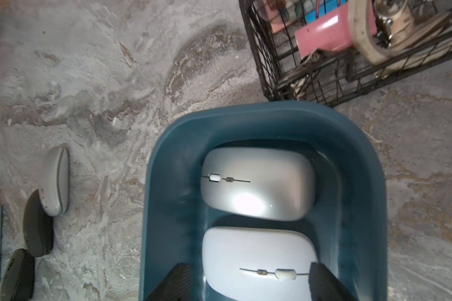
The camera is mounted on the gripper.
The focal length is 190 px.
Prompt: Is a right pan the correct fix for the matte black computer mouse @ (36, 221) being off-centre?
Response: no

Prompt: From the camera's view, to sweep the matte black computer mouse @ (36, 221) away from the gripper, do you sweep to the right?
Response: no

